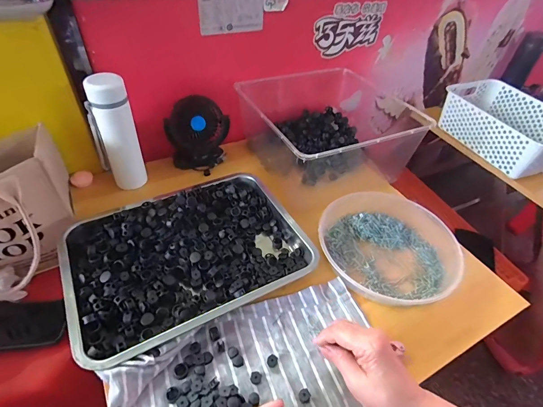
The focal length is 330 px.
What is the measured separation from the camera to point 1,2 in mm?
441

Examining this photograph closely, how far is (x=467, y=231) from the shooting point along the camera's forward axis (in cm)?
91.1

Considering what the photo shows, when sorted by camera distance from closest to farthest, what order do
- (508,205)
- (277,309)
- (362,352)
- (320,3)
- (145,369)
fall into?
(362,352) → (145,369) → (277,309) → (320,3) → (508,205)

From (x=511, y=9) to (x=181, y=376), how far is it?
119.5 cm

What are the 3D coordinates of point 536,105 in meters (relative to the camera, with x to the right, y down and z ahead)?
(0.705, -0.261, 0.872)

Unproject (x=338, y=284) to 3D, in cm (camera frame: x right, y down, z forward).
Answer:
(10.2, 12.4, 50.1)

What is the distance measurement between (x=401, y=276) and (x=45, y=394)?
569 millimetres

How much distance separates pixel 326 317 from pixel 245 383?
14.2cm

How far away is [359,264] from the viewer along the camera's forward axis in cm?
53.4

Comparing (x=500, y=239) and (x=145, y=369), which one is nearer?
(x=145, y=369)

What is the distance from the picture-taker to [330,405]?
1.288ft

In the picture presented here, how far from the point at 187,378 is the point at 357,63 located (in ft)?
2.473

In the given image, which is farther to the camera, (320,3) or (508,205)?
(508,205)

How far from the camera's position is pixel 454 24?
85.8 cm

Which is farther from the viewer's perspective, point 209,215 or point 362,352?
point 209,215

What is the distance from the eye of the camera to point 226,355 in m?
0.423

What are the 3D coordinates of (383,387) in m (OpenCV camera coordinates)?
(0.116, 0.190, 0.337)

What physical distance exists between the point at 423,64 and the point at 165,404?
0.968 metres

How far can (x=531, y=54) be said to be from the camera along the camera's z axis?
1.014 metres

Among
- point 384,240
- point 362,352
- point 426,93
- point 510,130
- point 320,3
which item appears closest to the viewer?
point 362,352

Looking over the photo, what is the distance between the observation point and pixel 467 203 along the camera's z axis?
142.9 cm

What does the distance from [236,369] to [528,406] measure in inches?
37.34

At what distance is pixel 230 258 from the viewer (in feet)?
1.713
